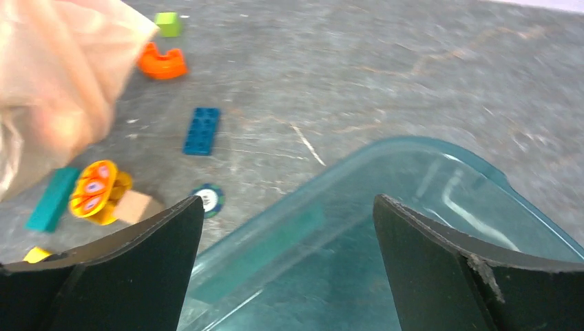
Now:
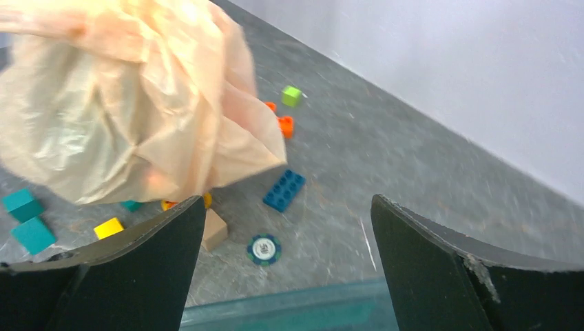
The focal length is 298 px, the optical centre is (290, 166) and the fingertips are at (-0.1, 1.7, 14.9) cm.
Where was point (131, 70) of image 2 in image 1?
out of view
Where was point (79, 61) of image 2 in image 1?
out of view
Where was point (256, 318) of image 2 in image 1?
[214, 271]
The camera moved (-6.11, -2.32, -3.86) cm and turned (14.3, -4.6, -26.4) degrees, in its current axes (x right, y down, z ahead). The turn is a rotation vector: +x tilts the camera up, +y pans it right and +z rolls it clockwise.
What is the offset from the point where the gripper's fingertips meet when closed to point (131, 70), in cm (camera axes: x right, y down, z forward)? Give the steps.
Same point in image 1: out of view, so can't triangulate
Depth ~ 20.9 cm
Right of the camera ~ -11.3 cm
Down from the camera ~ -6.8 cm
From the fingertips = (right, down, depth) - fingertips = (-11.3, -6.8, 20.9) - (-0.1, 1.7, 14.9) = (-11.2, -8.5, 6.0) cm
Between the fingers? no
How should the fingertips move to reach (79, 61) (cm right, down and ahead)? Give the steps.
Same point in image 1: out of view, so can't triangulate
Depth ~ 20.3 cm
Right of the camera = (x - centre x) * depth / focal length = (79 - 290) * 20.3 / 298 = -14.4 cm
Down from the camera = (y - centre y) * depth / focal length = (61 - 166) * 20.3 / 298 = -7.2 cm
From the fingertips = (right, down, depth) - fingertips = (-14.4, -7.2, 20.3) - (-0.1, 1.7, 14.9) = (-14.3, -8.9, 5.4) cm
Between the fingers? no
